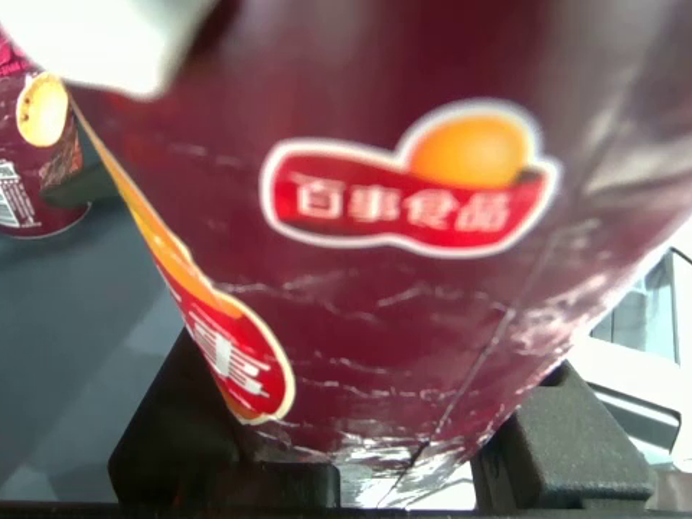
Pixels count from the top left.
So is the point at x=80, y=456 further from the camera than 30cm, would you say? (yes/no)
Answer: No.
Is the distance from the camera to the point at x=46, y=123 smaller than the distance from the camera to the point at x=672, y=431? (yes/no)
Answer: Yes.
So how far away from us is the point at x=45, y=428 in this picture? No need to be exact.
Answer: Approx. 21cm.
Can you measure the point at x=80, y=456 to the point at x=672, y=431? No need to be exact.
Answer: Approx. 49cm.
